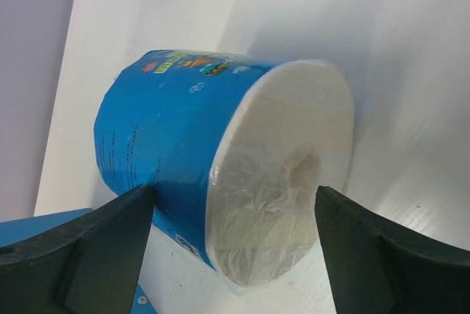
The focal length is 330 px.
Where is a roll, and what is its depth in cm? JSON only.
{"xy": [223, 127], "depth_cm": 11.6}
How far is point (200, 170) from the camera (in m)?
0.118
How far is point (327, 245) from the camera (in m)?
0.130
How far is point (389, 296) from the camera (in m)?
0.077
